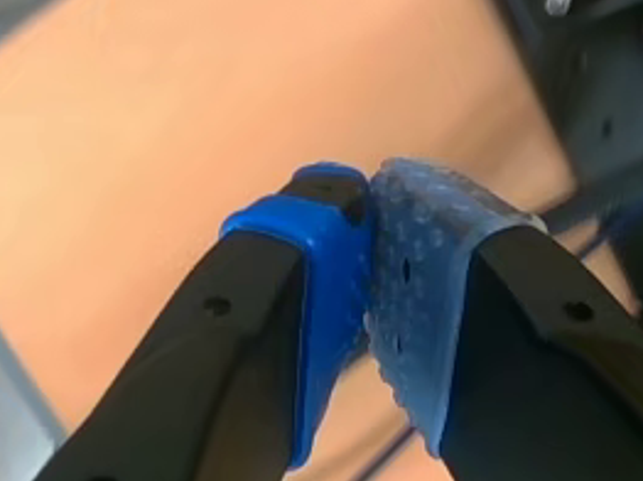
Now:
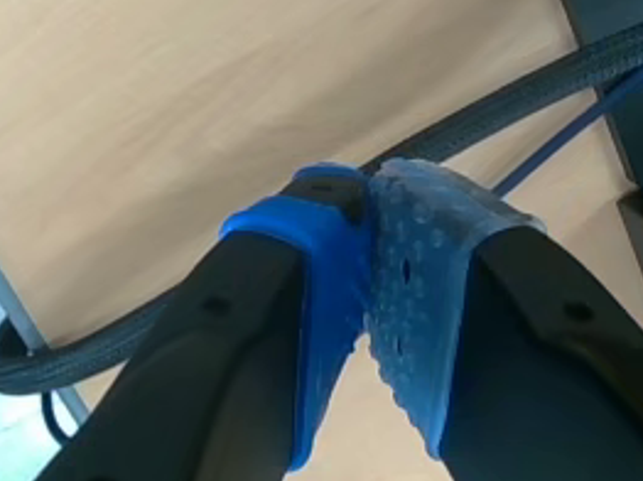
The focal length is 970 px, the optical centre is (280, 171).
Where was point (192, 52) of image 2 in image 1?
[221, 205]
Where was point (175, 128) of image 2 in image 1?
hidden
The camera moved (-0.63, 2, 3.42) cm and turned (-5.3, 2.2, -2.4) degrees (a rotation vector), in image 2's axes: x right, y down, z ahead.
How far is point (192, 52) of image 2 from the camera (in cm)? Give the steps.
Match in image 1: (221, 205)
Lens distortion: small
With the camera's turn undone = (221, 205) rotated by (5.3, -2.2, 2.4) degrees = (184, 112)
Shift in y = 112 - 52 = 60 px
Pixels from centre = 112 - 171 = -59 px
Depth = (focal length * move down - pixels from centre * move ahead) / shift = (970 * 2 - (-59) * 3.42) / 60 = (1940 - (-201.78)) / 60 = 2141.78 / 60 = 35.7 cm
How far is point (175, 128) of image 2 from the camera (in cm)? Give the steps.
Match in image 1: hidden, so can't triangulate
Depth by eye ≈ 36.0 cm
